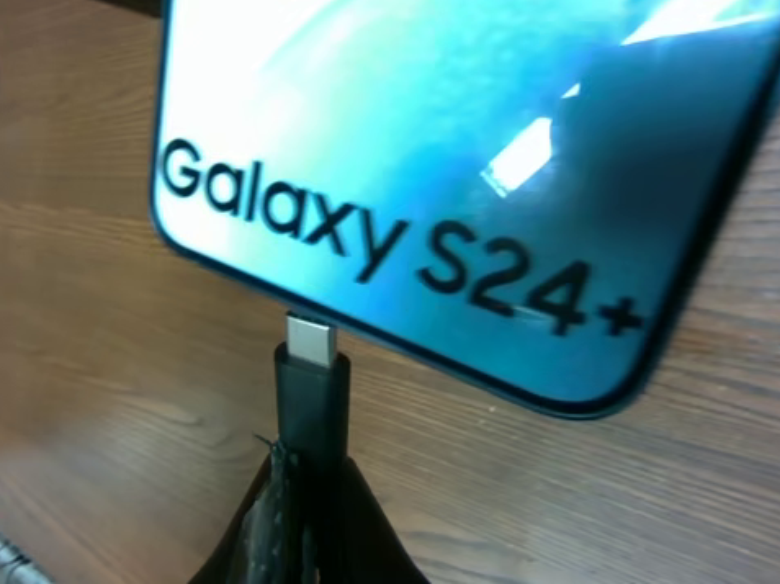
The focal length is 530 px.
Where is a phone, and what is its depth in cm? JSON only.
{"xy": [448, 161], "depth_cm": 5.9}
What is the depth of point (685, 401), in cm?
25.6
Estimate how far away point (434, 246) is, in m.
0.062
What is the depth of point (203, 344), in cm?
45.1
